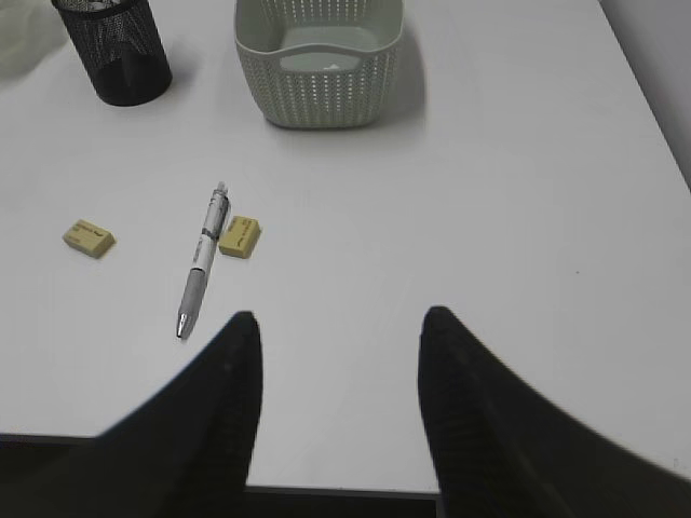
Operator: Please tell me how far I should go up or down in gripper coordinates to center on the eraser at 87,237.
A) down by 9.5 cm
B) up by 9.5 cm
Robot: A) down by 9.5 cm
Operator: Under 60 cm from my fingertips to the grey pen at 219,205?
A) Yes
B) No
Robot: A) Yes
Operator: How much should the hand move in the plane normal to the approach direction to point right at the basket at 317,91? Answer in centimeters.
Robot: left by 1.4 cm, up by 0.1 cm
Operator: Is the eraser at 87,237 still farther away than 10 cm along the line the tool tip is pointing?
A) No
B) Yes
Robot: B) Yes
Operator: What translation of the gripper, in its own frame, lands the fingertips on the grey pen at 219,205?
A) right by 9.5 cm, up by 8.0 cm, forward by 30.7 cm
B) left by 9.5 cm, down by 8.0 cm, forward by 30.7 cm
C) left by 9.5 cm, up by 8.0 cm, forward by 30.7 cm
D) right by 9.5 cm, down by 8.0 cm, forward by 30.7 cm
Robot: B) left by 9.5 cm, down by 8.0 cm, forward by 30.7 cm
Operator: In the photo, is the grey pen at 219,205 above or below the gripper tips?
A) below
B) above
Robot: B) above
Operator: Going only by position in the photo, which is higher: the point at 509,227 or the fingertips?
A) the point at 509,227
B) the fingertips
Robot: A) the point at 509,227
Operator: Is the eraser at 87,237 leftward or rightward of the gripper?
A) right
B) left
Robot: B) left
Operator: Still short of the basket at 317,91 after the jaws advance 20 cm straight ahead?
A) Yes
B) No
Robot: A) Yes
